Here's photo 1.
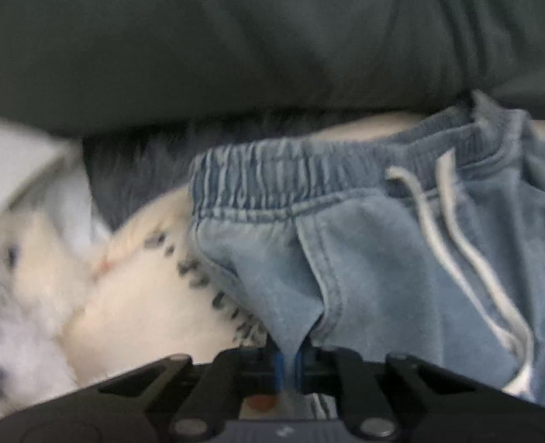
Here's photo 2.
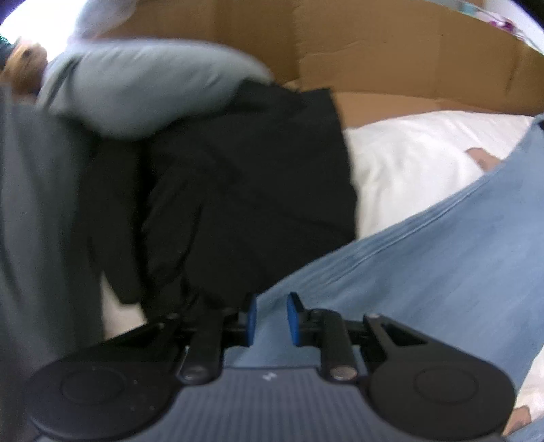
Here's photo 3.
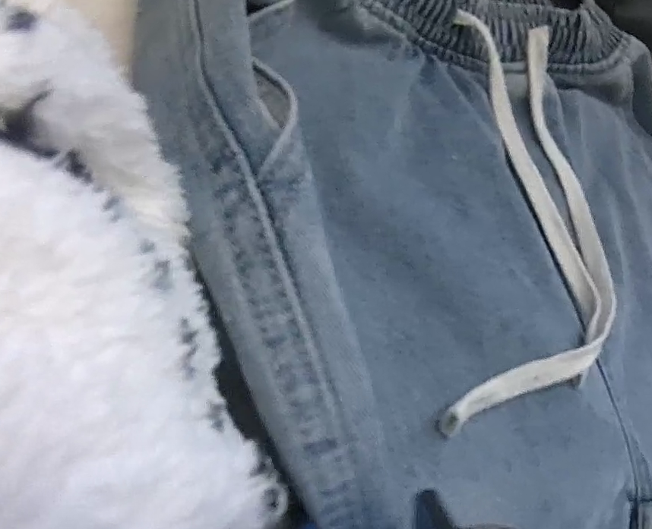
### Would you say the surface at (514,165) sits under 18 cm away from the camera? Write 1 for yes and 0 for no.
0

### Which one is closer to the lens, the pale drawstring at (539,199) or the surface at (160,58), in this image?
The surface at (160,58)

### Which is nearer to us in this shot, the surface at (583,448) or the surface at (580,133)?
The surface at (583,448)

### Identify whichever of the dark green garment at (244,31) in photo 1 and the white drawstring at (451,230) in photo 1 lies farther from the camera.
The white drawstring

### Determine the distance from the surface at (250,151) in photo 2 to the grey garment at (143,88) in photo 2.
11.3 cm

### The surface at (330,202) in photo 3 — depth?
20.5 cm

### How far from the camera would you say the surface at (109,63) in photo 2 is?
14.4 cm

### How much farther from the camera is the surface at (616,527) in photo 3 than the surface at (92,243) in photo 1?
7.1 cm

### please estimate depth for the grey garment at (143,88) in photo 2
17.0 cm

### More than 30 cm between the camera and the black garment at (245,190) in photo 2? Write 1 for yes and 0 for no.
0

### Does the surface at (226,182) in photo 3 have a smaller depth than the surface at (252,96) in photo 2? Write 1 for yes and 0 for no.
1

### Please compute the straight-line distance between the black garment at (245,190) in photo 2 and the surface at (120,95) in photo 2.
14.2 cm

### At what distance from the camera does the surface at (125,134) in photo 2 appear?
19.6 cm

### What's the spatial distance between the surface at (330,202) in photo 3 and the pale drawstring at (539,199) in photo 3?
12.6 cm

